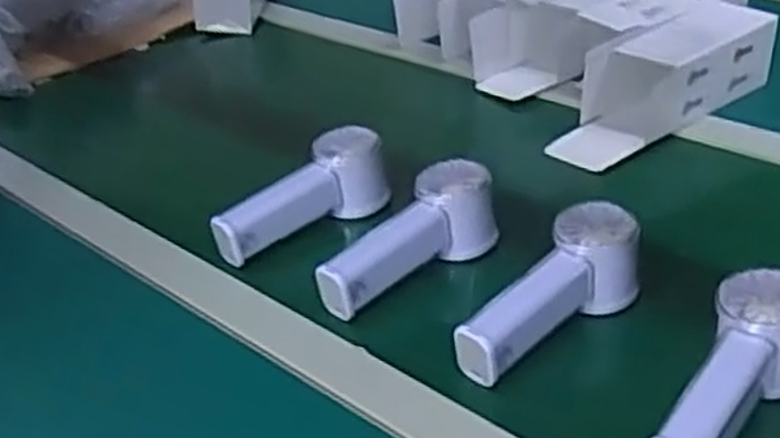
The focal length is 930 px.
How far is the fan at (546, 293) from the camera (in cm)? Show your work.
Opposite edges: (633, 215), (480, 386)
True size: about 14.8 cm
Size in pixels = sqrt((633 - 480)^2 + (386 - 215)^2) = 229 px
Distance from the camera = focal length * true size / size in pixels = 930 * 14.8 / 229 = 60.1 cm
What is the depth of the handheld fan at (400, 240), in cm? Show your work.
Opposite edges: (315, 280), (492, 192)
True size: about 14.3 cm
Size in pixels = sqrt((492 - 315)^2 + (280 - 192)^2) = 198 px
Distance from the camera = focal length * true size / size in pixels = 930 * 14.3 / 198 = 67.2 cm
